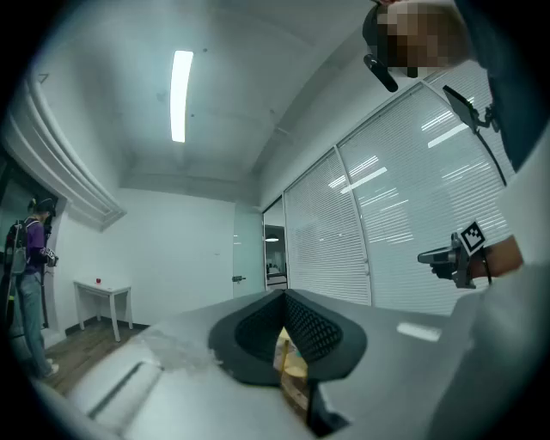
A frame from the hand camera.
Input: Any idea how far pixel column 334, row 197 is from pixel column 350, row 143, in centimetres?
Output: About 58.1 cm.
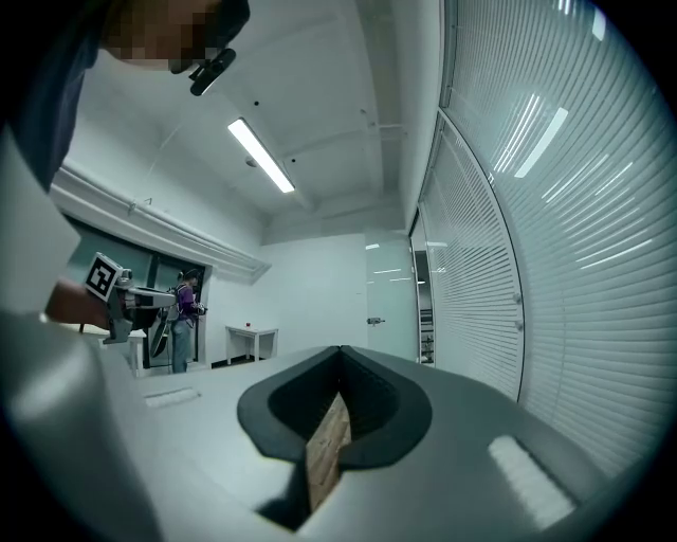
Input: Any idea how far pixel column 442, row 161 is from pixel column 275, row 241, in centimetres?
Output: About 337.5 cm.
